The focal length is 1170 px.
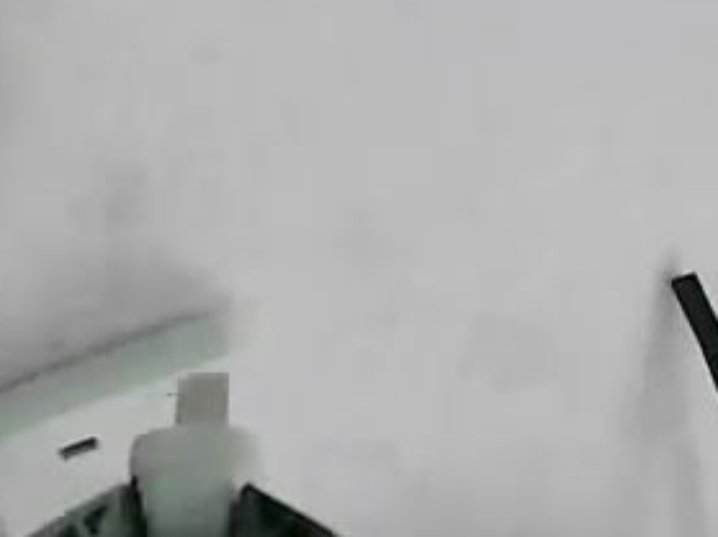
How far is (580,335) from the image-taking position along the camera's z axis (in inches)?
8.98

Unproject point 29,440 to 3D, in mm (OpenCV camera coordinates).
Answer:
(-57, 30, 199)

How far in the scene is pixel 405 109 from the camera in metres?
0.207

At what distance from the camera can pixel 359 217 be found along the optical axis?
211 mm

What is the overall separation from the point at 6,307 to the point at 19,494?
0.110 feet

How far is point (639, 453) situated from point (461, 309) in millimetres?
50

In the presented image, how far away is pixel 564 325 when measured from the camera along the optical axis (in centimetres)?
22.6

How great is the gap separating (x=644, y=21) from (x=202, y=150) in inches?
3.13

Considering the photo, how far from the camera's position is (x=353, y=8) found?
20.0cm

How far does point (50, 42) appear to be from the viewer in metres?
0.188

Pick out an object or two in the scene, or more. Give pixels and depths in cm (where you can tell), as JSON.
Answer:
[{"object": "small white two-prong plug", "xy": [184, 479]}, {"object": "white outlet socket", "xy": [81, 417], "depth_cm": 20.1}]

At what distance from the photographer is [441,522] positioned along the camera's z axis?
235 mm

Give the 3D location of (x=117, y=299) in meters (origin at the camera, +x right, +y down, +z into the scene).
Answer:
(-0.043, 0.005, 0.203)

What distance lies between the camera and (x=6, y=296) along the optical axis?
0.196 metres
